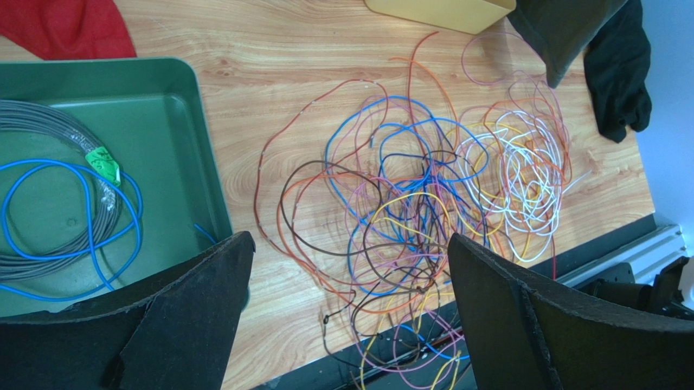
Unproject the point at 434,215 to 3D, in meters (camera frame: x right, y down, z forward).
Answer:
(0.093, 0.019, 0.395)

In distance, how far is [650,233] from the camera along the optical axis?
2.056 feet

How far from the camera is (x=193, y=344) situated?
9.4 cm

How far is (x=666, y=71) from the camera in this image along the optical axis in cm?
61.5

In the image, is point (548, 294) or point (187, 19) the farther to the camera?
point (187, 19)

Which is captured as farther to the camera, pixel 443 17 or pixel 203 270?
pixel 443 17

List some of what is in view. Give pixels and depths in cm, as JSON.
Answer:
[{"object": "tray", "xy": [162, 147], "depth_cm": 28.2}]

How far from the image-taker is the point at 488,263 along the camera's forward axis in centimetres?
10.7

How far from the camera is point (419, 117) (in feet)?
1.333

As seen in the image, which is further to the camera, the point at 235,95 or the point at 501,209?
the point at 501,209

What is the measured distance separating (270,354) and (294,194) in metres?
0.141

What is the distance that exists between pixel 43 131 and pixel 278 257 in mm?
194

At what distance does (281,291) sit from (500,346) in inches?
9.43

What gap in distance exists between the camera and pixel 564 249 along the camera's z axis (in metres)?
0.492

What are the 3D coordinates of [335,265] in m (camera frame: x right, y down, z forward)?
(-0.015, 0.064, 0.335)

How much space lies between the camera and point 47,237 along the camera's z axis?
9.46 inches

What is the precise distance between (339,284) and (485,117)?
0.944 feet

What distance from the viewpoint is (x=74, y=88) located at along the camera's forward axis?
0.242 m
